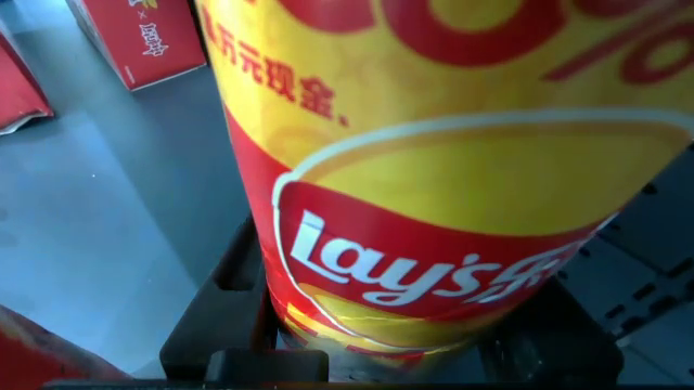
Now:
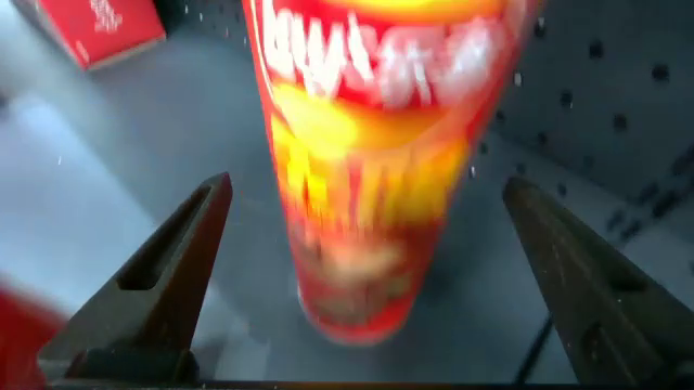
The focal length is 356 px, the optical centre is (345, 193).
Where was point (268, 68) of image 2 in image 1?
moved
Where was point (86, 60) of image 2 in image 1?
[131, 82]
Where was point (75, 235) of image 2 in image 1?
[95, 247]
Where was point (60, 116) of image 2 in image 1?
[101, 132]
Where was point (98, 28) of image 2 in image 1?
[145, 54]
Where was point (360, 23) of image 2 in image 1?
moved
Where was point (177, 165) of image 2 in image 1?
[198, 188]
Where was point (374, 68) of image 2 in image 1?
moved
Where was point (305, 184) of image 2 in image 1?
moved
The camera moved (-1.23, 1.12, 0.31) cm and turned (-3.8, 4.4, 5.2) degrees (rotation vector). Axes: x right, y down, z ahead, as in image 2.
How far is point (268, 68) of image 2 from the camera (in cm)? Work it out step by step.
Match in image 1: it moved, so can't triangulate
Estimated depth ≈ 7.9 cm
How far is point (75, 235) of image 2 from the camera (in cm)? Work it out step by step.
Match in image 1: (95, 247)
Lens distortion: small
Corrected for the turn = (95, 247) rotated by (3.8, -4.4, -5.2) degrees = (60, 250)
Shift in x = 60 − 75 = -15 px
Pixels from centre = 60 − 345 = -285 px
Depth = (focal length × move right − pixels from centre × move ahead) / shift = (356 × (-1.23) − (-285) × 0.31) / (-15) = (-437.88 − (-88.35)) / (-15) = -349.53 / (-15) = 23.3 cm
